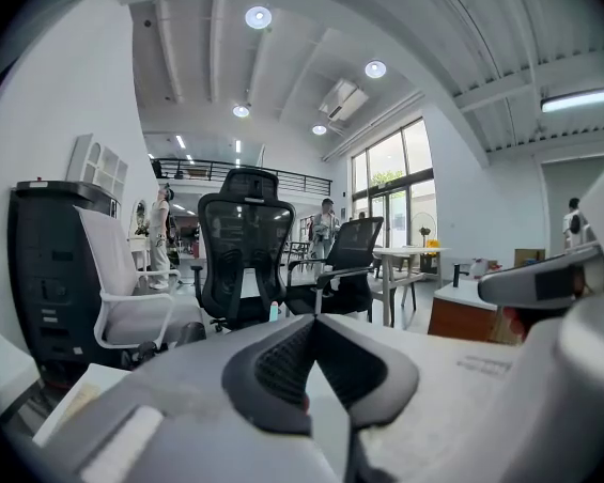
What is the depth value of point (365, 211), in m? It's about 5.12m away.
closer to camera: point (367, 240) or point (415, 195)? point (367, 240)
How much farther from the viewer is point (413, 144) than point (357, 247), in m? 2.26m.
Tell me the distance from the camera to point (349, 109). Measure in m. About 3.82m from the camera.
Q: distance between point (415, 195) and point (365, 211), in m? The distance is about 1.80m.
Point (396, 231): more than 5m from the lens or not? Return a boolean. False
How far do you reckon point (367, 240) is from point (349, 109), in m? About 4.96m.
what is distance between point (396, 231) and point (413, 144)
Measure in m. Somewhere around 2.44m.
